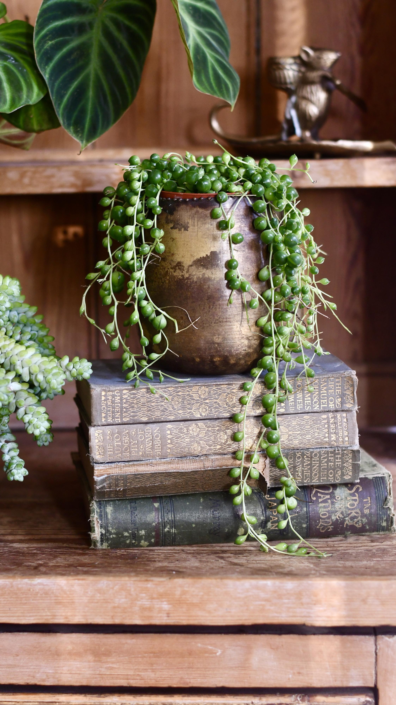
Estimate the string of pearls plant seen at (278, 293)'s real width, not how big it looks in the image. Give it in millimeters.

roughly 173mm

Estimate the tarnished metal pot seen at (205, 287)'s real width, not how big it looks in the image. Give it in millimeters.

roughly 83mm

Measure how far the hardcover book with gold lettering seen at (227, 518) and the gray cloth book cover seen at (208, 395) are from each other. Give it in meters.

roughly 0.095m

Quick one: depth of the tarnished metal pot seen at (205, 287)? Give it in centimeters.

roughly 64.9cm

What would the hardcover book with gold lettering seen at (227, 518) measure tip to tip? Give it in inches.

roughly 8.9in

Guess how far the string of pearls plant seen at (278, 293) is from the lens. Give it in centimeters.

roughly 65.5cm

